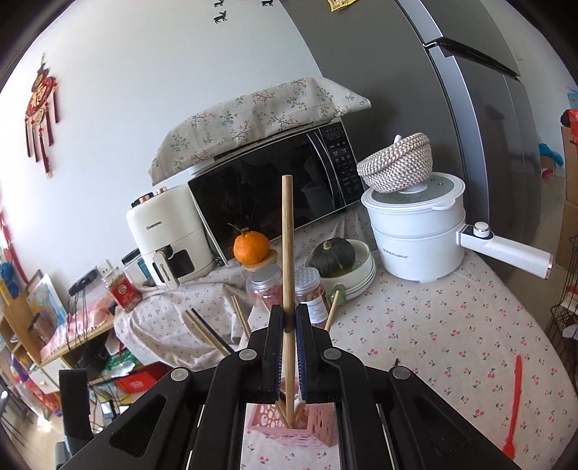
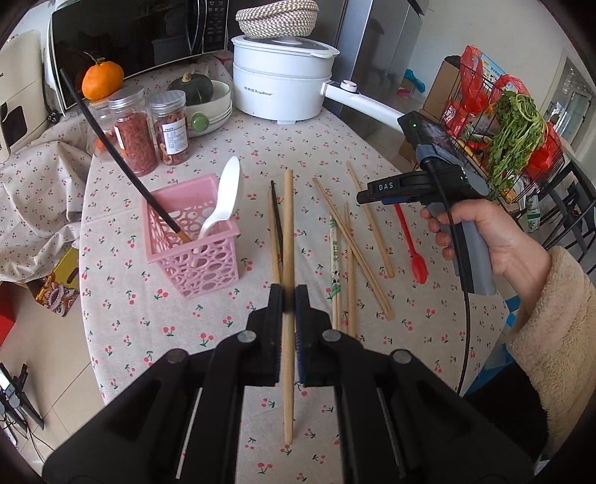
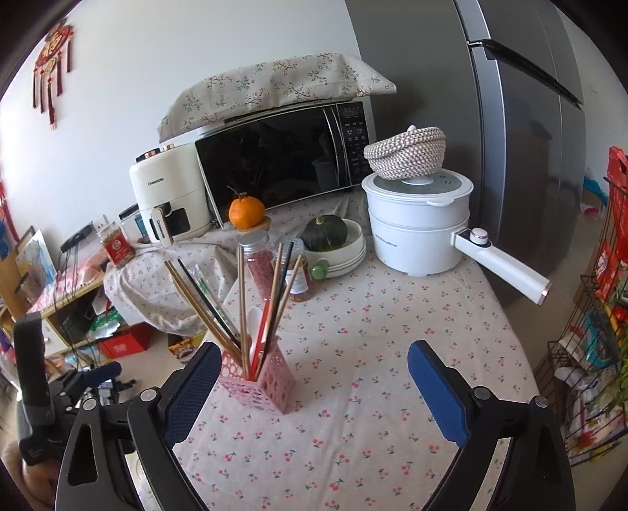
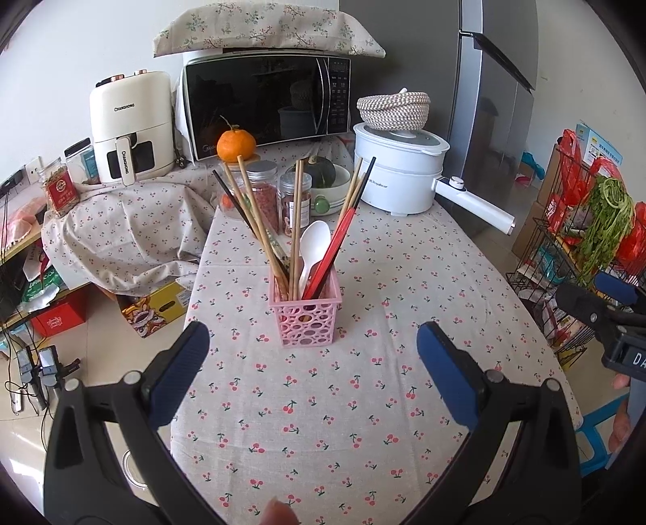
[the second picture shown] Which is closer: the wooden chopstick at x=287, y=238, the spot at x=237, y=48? the wooden chopstick at x=287, y=238
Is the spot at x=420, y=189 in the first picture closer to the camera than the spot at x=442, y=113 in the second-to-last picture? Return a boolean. true
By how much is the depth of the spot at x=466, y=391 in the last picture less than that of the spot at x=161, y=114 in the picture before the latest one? 56.0 centimeters
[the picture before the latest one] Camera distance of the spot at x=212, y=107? approximately 41.5 centimeters
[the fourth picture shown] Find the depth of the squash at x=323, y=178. approximately 51.6 centimeters
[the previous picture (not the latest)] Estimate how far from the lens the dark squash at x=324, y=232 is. approximately 50.2 centimeters
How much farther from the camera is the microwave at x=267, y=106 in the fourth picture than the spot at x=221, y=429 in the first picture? 48.8 centimeters
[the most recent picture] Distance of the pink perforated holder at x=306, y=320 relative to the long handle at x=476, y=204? approximately 42.6 centimeters
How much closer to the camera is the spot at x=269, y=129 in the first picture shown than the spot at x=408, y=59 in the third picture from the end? 35.4 centimeters
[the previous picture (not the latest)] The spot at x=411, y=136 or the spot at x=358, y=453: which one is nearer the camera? the spot at x=358, y=453
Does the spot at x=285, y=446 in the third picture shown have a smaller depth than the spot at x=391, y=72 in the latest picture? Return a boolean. true
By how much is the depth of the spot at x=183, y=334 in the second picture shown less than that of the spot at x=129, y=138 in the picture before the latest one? 41.6 centimeters
